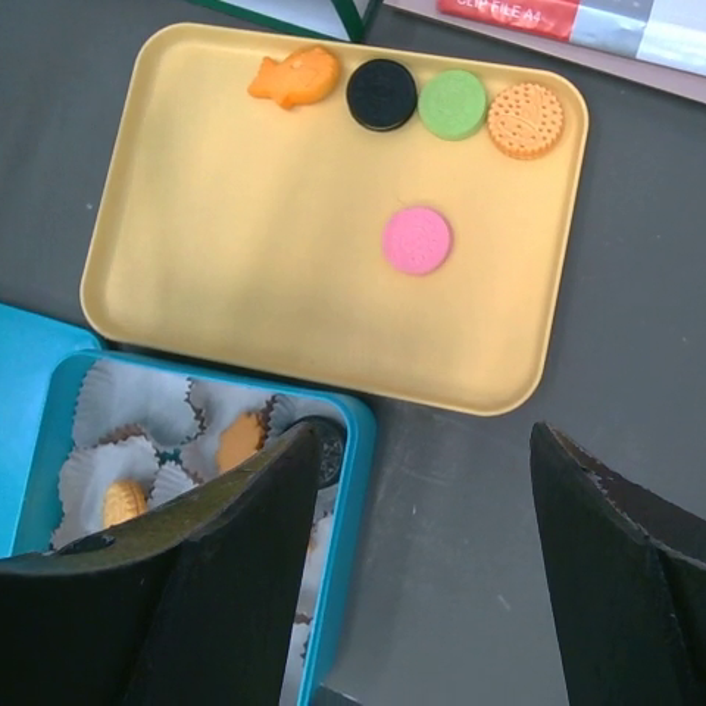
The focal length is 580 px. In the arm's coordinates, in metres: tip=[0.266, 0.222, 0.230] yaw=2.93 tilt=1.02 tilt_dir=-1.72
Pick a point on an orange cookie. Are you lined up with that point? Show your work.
Orange cookie: pixel (524, 116)
Where the gripper would land if it went straight down: (461, 439)
Gap right in the picture ≈ 0.040 m
Gap up in the picture ≈ 0.203 m
Picture right, in the arm's axes = (cos(yaw), sin(yaw)) = (cos(2.93), sin(2.93)) = (-0.978, 0.210)
Picture up, in the arm's axes = (-sin(yaw), cos(yaw)) = (-0.210, -0.978)
Move = gap right * picture right + gap up * picture up = 0.040 * (-0.978, 0.210) + 0.203 * (-0.210, -0.978) = (-0.082, -0.190) m
New position = tip + move = (0.266, 0.222) + (-0.082, -0.190) = (0.184, 0.032) m
Length of the move = sqrt((-0.082)^2 + (-0.190)^2) = 0.207 m
Lined up (within 0.02 m)? 0.207 >= 0.02, so no
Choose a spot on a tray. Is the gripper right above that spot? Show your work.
Tray: pixel (247, 209)
Where the gripper would land if it went straight down: (461, 439)
Gap right in the picture ≈ -0.144 m
Gap up in the picture ≈ 0.152 m
Picture right, in the arm's axes = (cos(yaw), sin(yaw)) = (cos(2.93), sin(2.93)) = (-0.978, 0.210)
Picture up, in the arm's axes = (-sin(yaw), cos(yaw)) = (-0.210, -0.978)
Move = gap right * picture right + gap up * picture up = -0.144 * (-0.978, 0.210) + 0.152 * (-0.210, -0.978) = (0.109, -0.179) m
New position = tip + move = (0.266, 0.222) + (0.109, -0.179) = (0.375, 0.043) m
Length of the move = sqrt(0.109^2 + (-0.179)^2) = 0.210 m
Lined up (within 0.02 m)? 0.210 >= 0.02, so no
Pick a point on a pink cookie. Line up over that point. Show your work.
Pink cookie: pixel (416, 236)
Where the gripper would land if it went straight down: (461, 439)
Gap right in the picture ≈ -0.029 m
Gap up in the picture ≈ 0.129 m
Picture right, in the arm's axes = (cos(yaw), sin(yaw)) = (cos(2.93), sin(2.93)) = (-0.978, 0.210)
Picture up, in the arm's axes = (-sin(yaw), cos(yaw)) = (-0.210, -0.978)
Move = gap right * picture right + gap up * picture up = -0.029 * (-0.978, 0.210) + 0.129 * (-0.210, -0.978) = (0.001, -0.132) m
New position = tip + move = (0.266, 0.222) + (0.001, -0.132) = (0.267, 0.090) m
Length of the move = sqrt(0.001^2 + (-0.132)^2) = 0.132 m
Already lined up (within 0.02 m)? 0.132 >= 0.02, so no
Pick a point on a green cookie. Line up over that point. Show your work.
Green cookie: pixel (453, 99)
Where the gripper would land if it went straight down: (461, 439)
Gap right in the picture ≈ -0.005 m
Gap up in the picture ≈ 0.218 m
Picture right, in the arm's axes = (cos(yaw), sin(yaw)) = (cos(2.93), sin(2.93)) = (-0.978, 0.210)
Picture up, in the arm's axes = (-sin(yaw), cos(yaw)) = (-0.210, -0.978)
Move = gap right * picture right + gap up * picture up = -0.005 * (-0.978, 0.210) + 0.218 * (-0.210, -0.978) = (-0.041, -0.214) m
New position = tip + move = (0.266, 0.222) + (-0.041, -0.214) = (0.225, 0.008) m
Length of the move = sqrt((-0.041)^2 + (-0.214)^2) = 0.218 m
Already lined up (within 0.02 m)? 0.218 >= 0.02, so no
